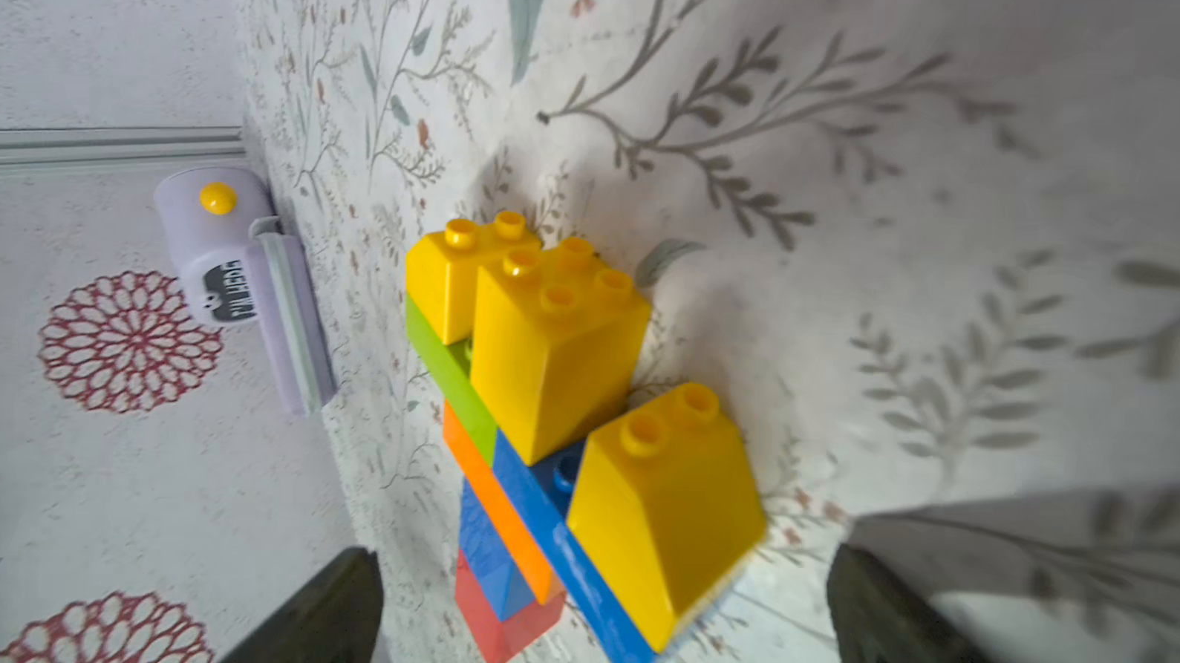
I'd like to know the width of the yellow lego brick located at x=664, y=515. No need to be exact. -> About 4 centimetres
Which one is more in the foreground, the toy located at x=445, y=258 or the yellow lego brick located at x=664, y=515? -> The yellow lego brick
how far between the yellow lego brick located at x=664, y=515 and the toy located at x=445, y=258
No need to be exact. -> About 9 centimetres
